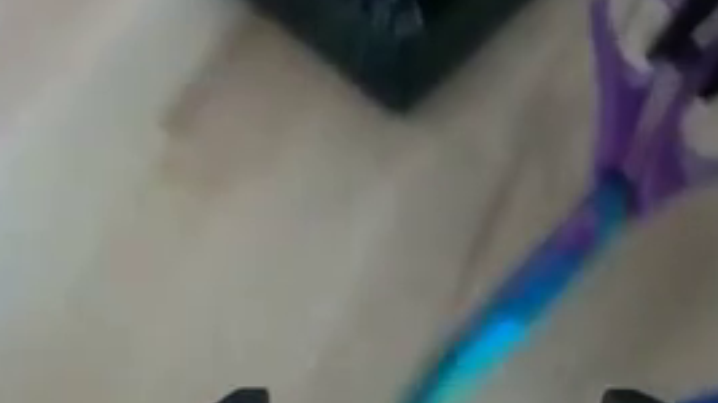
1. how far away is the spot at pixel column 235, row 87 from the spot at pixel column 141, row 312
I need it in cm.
About 8.9 cm apart.
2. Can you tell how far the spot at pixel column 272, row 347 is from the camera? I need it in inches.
That's 10.4 in.
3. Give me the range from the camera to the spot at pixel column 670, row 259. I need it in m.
Its depth is about 0.282 m.
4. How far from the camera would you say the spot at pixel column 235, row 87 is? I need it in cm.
Around 31.1 cm.
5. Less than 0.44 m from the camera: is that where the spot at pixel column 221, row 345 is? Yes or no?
yes
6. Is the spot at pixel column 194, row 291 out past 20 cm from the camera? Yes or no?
yes
